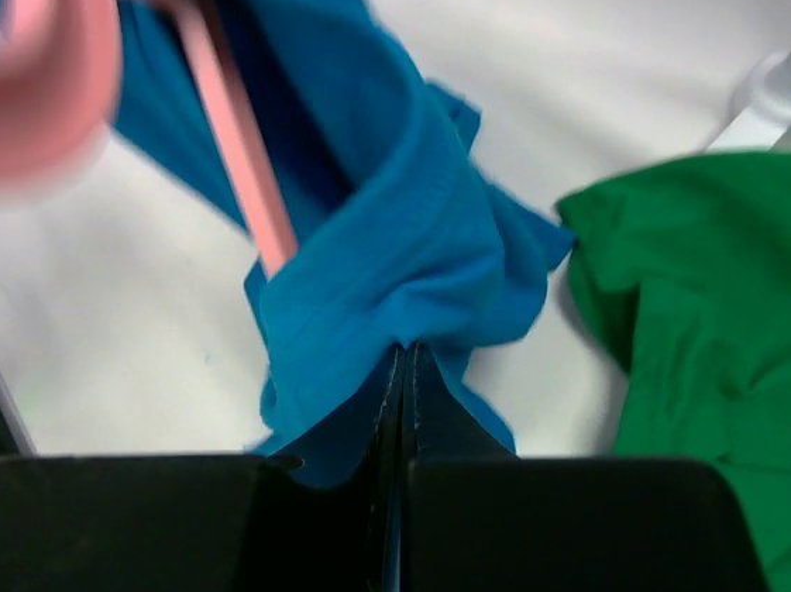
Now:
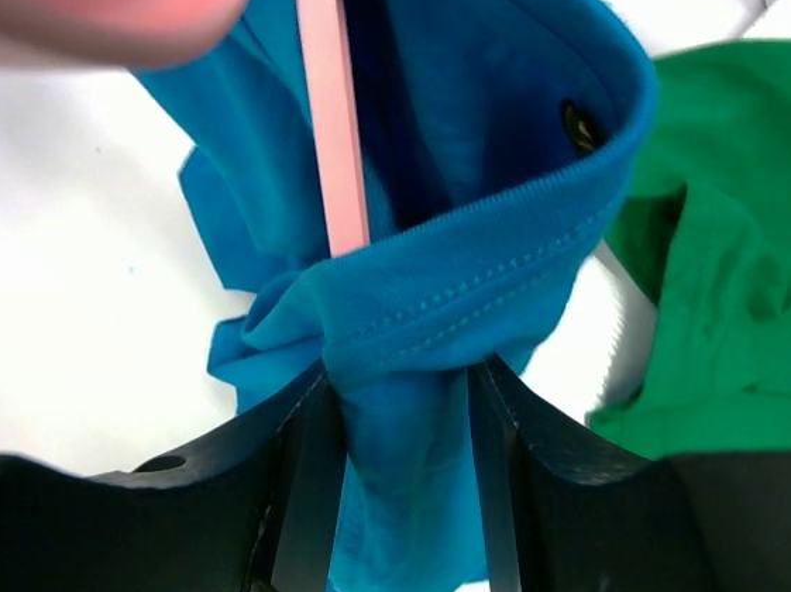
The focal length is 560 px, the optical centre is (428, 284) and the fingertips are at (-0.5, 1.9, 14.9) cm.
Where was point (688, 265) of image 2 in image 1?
[650, 350]
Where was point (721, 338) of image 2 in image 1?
[683, 415]
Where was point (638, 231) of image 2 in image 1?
[619, 323]
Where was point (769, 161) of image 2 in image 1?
[735, 255]
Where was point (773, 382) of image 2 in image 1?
[746, 455]
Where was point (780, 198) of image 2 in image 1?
[748, 287]
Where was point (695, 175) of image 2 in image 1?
[666, 272]
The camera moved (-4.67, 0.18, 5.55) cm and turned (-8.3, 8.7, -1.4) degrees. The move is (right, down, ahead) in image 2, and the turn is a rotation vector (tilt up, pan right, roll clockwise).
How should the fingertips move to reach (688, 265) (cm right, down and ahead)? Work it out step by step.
Match in image 1: (650, 350)
Lens distortion: small
Corrected for the turn = (650, 350) rotated by (8.3, -8.7, 1.4) degrees = (555, 271)
Shift in x = 555 - 688 = -133 px
Pixels from centre = 555 - 428 = 127 px
Depth = (focal length · move right - pixels from centre · move ahead) / shift = (560 · (-4.67) - 127 · 5.55) / (-133) = (-2615.2 - 704.85) / (-133) = -3320.05 / (-133) = 25.0 cm
Right of the camera = (x - centre x) · depth / focal length = (688 - 428) · 25.0 / 560 = 11.6 cm
Down from the camera = (y - centre y) · depth / focal length = (265 - 284) · 25.0 / 560 = -0.8 cm
Offset = (right, down, depth) - fingertips = (11.6, -0.8, 25.0) - (-0.5, 1.9, 14.9) = (12.1, -2.7, 10.1) cm
Would the fingertips close on that exact spot? no
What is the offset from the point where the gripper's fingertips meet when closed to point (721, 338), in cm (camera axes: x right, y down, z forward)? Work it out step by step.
Match in image 1: (683, 415)
Lens distortion: small
Corrected for the turn = (683, 415) rotated by (8.3, -8.7, 1.4) degrees = (580, 332)
Shift in x = 580 - 721 = -141 px
Pixels from centre = 580 - 428 = 152 px
Depth = (focal length · move right - pixels from centre · move ahead) / shift = (560 · (-4.67) - 152 · 5.55) / (-141) = (-2615.2 - 843.6) / (-141) = -3458.8 / (-141) = 24.5 cm
Right of the camera = (x - centre x) · depth / focal length = (721 - 428) · 24.5 / 560 = 12.8 cm
Down from the camera = (y - centre y) · depth / focal length = (338 - 284) · 24.5 / 560 = 2.4 cm
Offset = (right, down, depth) - fingertips = (12.8, 2.4, 24.5) - (-0.5, 1.9, 14.9) = (13.3, 0.5, 9.6) cm
Would the fingertips close on that exact spot? no
